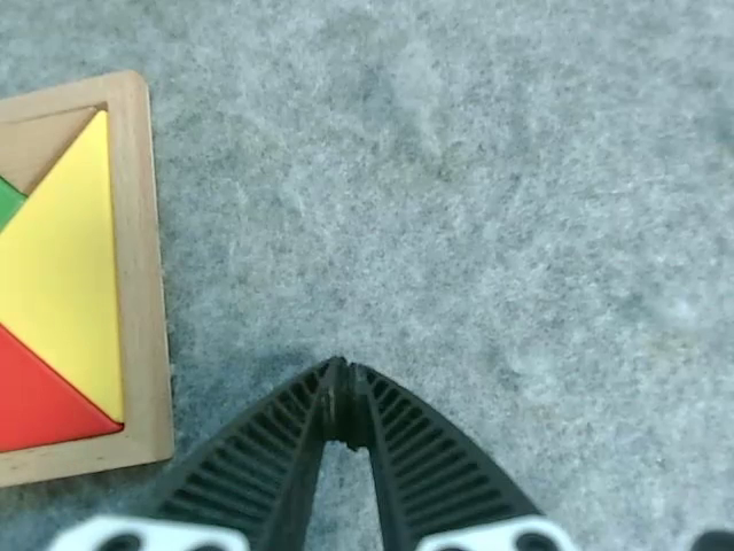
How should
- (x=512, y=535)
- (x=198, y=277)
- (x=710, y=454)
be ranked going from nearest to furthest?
1. (x=512, y=535)
2. (x=710, y=454)
3. (x=198, y=277)

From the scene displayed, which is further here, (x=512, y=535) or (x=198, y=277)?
(x=198, y=277)

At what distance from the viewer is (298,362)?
5.80 inches

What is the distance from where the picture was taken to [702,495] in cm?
12.8

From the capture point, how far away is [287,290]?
0.152 m

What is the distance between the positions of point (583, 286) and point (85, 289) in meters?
0.141

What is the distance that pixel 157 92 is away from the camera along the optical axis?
0.173 metres

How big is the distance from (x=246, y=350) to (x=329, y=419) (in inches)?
1.81

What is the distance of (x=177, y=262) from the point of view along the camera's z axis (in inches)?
6.22

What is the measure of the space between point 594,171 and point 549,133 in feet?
0.057

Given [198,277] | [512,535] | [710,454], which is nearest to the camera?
[512,535]

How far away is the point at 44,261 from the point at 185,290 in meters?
0.041

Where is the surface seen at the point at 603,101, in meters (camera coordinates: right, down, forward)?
(0.067, -0.052, 0.155)

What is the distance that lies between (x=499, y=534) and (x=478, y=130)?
4.53 inches

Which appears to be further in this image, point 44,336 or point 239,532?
point 44,336

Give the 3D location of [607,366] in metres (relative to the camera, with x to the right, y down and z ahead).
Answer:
(0.060, 0.024, 0.138)

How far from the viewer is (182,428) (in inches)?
5.77

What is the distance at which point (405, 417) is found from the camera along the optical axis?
105 millimetres

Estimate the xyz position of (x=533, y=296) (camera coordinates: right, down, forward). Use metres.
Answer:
(0.043, 0.006, 0.144)

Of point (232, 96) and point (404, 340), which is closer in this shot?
point (404, 340)

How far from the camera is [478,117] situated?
0.158 meters

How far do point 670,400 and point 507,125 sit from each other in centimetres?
8.8

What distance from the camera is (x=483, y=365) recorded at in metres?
0.142
